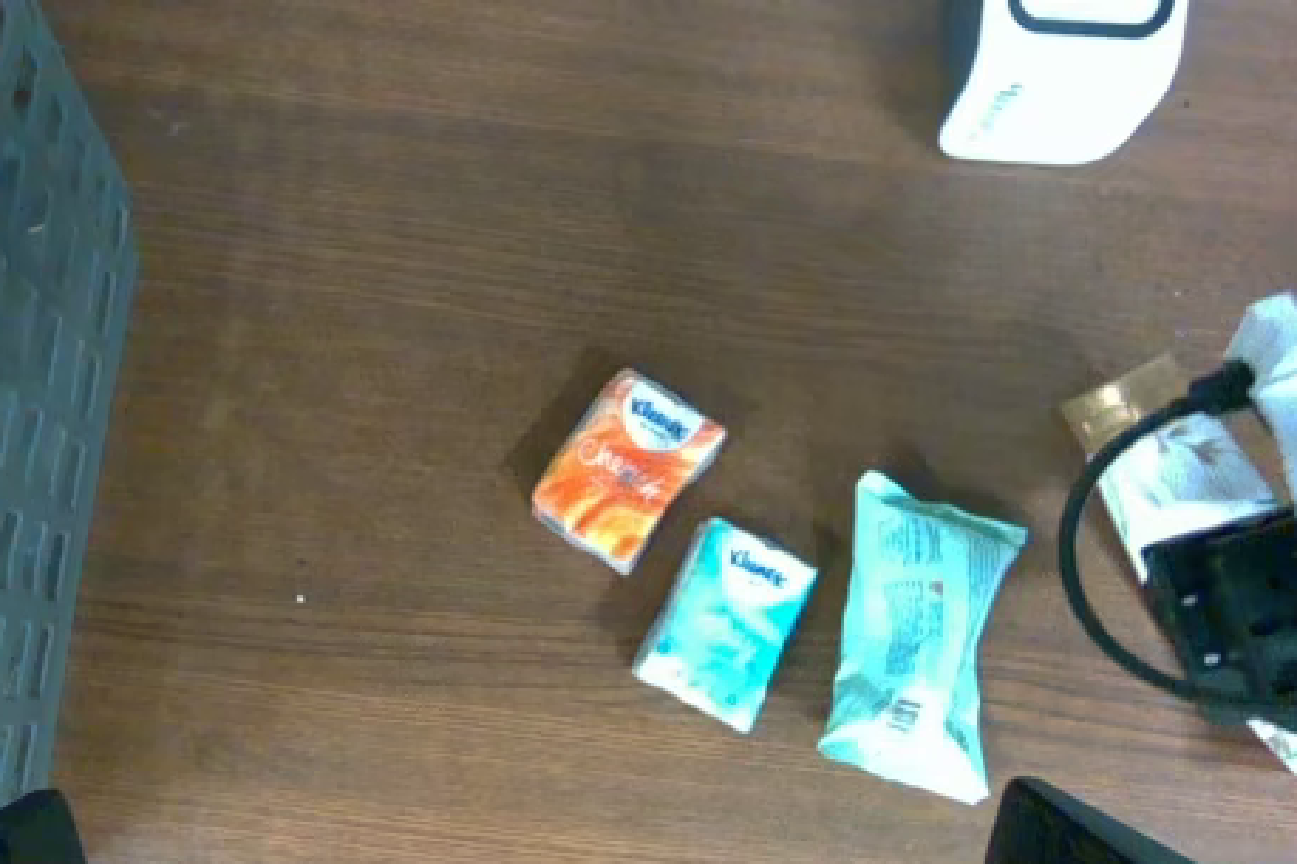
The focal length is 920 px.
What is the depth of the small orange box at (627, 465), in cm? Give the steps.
Real size ≈ 7.8 cm
Edge pixels: (572, 543), (676, 398)
Apparent size = √((676 - 572)² + (543 - 398)²) = 178 px
Distance from the camera = focal length × real size / apparent size = 920 × 7.8 / 178 = 40.3 cm
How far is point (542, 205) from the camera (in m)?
0.446
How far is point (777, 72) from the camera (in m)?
0.464
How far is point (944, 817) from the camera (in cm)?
39.5
